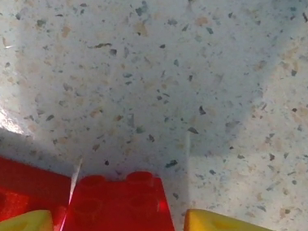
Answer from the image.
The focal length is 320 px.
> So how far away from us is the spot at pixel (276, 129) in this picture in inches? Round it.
5
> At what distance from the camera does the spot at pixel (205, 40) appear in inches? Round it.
4
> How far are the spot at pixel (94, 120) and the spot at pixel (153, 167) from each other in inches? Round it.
1
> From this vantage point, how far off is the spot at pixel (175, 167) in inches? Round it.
5
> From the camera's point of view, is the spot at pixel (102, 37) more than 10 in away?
No.
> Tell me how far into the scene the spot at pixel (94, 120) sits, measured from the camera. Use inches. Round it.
4
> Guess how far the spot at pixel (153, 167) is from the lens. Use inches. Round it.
5
